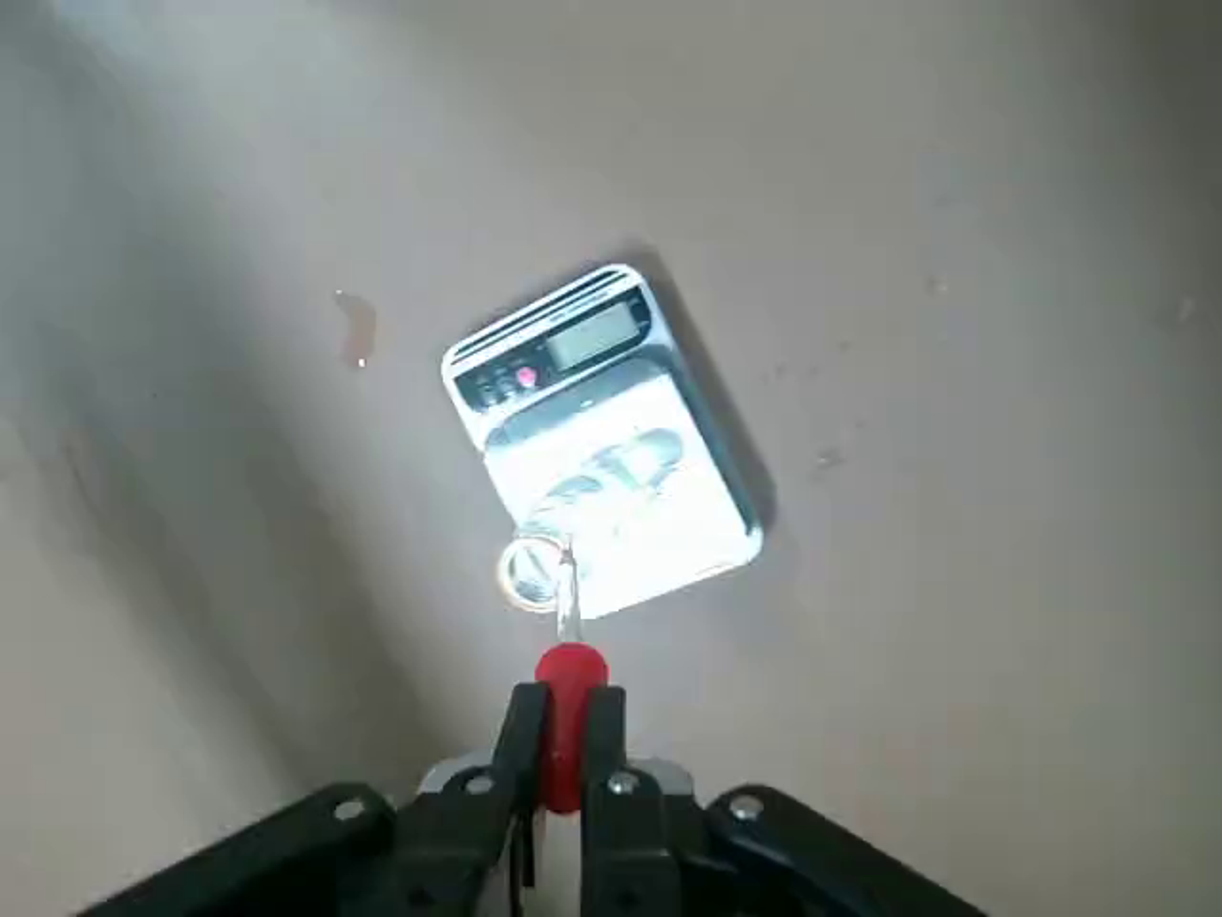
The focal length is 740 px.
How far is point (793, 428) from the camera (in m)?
0.47
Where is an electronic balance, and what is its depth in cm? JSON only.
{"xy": [579, 402], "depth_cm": 46.2}
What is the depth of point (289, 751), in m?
0.64
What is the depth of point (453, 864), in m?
0.08
